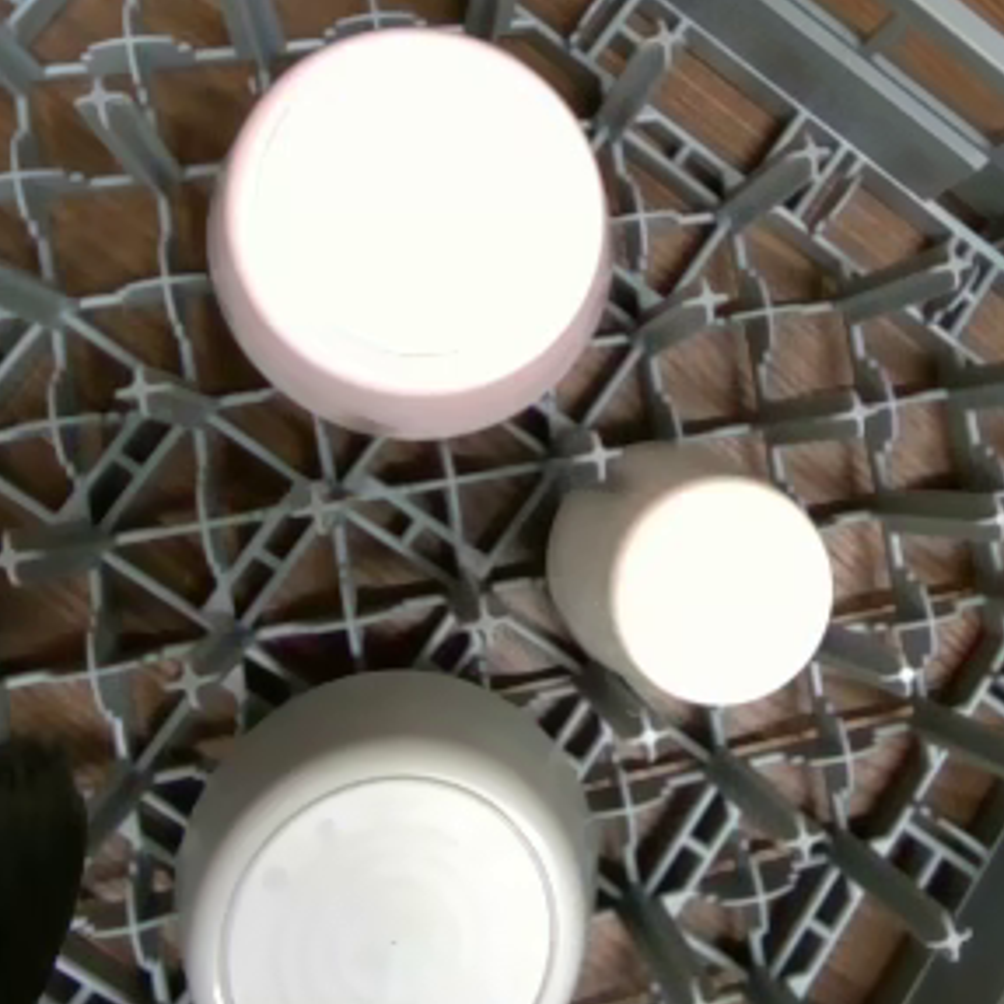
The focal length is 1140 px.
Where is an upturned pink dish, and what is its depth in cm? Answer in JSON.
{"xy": [411, 222], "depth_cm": 29.8}
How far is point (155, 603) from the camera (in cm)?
35.5
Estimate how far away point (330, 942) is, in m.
0.279
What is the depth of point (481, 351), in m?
0.301
